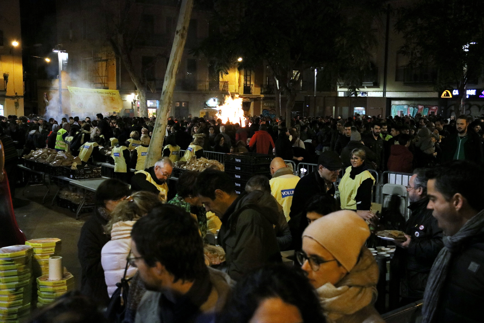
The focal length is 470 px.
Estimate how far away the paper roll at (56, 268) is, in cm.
516.4
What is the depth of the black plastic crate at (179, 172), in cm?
1083.6
